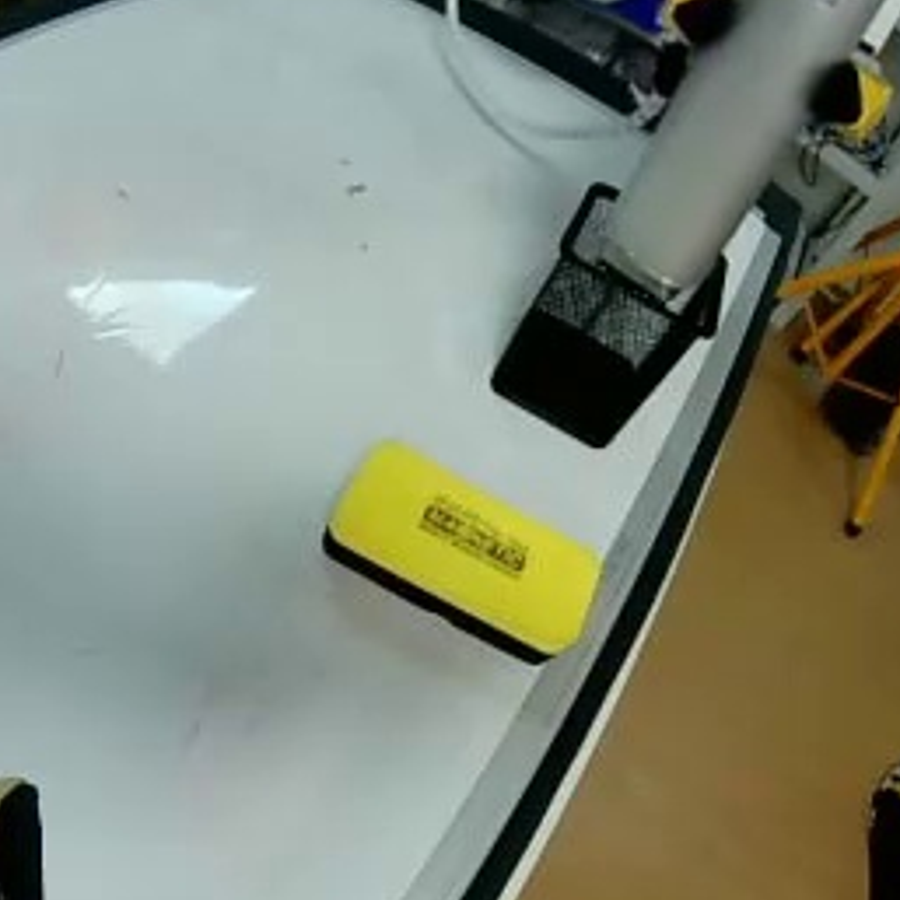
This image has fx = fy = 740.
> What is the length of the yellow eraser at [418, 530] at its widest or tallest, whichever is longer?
approx. 0.110 m
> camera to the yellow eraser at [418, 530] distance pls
approx. 0.291 m
